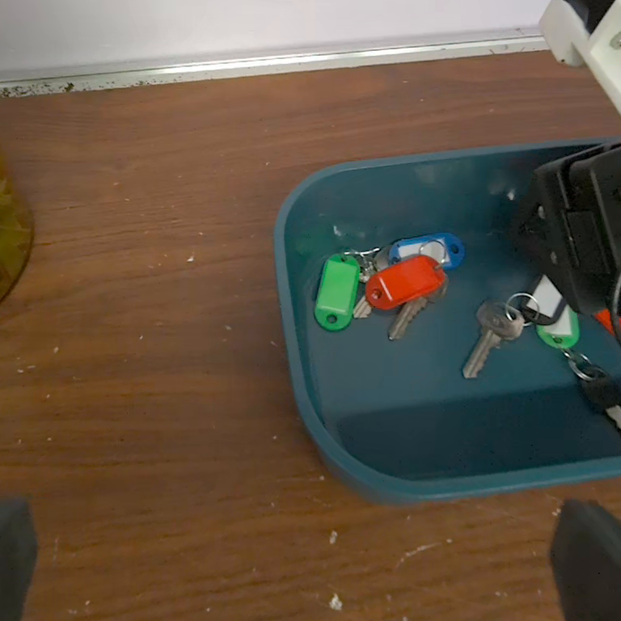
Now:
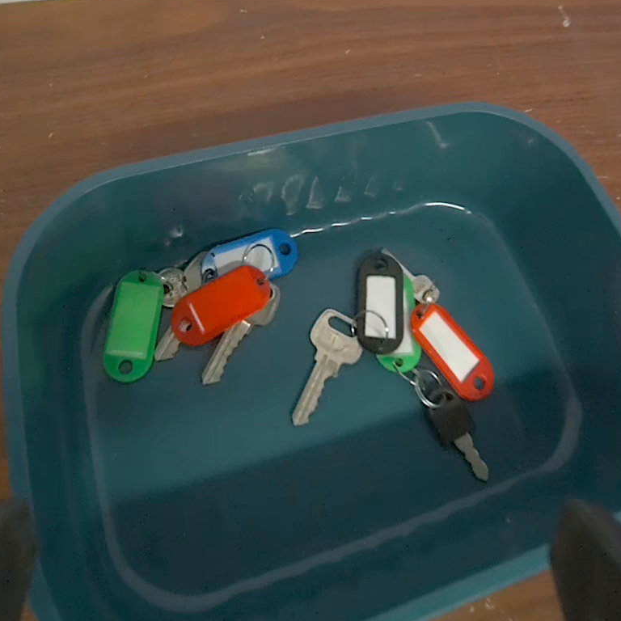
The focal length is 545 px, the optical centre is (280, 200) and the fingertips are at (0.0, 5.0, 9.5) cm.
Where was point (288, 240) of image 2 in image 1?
[457, 242]
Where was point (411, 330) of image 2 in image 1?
[570, 311]
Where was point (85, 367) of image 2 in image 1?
[302, 317]
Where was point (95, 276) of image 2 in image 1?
[309, 255]
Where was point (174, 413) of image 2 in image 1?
[368, 357]
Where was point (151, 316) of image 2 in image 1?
[351, 286]
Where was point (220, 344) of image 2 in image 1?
[403, 311]
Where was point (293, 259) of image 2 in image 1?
[461, 257]
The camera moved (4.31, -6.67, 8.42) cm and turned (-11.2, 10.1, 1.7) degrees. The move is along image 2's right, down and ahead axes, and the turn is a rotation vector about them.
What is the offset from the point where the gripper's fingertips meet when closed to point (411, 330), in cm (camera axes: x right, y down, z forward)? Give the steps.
In image 1: (570, 311)
Lens distortion: small
Without the rotation = (570, 311) rotated by (11.2, -10.1, -1.7) degrees = (453, 192)
Disparity in y = 192 - 330 = -138 px
Pixels from centre = 192 - 200 = -8 px
Depth = (focal length * move down - pixels from centre * move ahead) / disparity = (545 * (-6.67) - (-8) * 8.42) / (-138) = (-3635.15 - (-67.36)) / (-138) = -3567.79 / (-138) = 25.9 cm
Right of the camera ~ 6.2 cm
Down from the camera ~ 5.8 cm
Offset = (right, down, depth) - fingertips = (6.2, 5.8, 25.9) - (0.0, 5.0, 9.5) = (6.2, 0.8, 16.4) cm
Would closing now pinch that exact spot? no
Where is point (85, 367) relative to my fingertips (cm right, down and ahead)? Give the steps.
In image 1: (302, 317)
Lens distortion: small
Without the rotation = (302, 317) rotated by (11.2, -10.1, -1.7) degrees = (208, 210)
Disparity in y = 210 - 367 = -157 px
Pixels from centre = 210 - 200 = 10 px
Depth = (focal length * move down - pixels from centre * move ahead) / disparity = (545 * (-6.67) - 10 * 8.42) / (-157) = (-3635.15 - 84.2) / (-157) = -3719.35 / (-157) = 23.7 cm
Right of the camera ~ -8.5 cm
Down from the camera ~ 6.8 cm
Offset = (right, down, depth) - fingertips = (-8.5, 6.8, 23.7) - (0.0, 5.0, 9.5) = (-8.5, 1.8, 14.2) cm
Would closing now pinch that exact spot? no
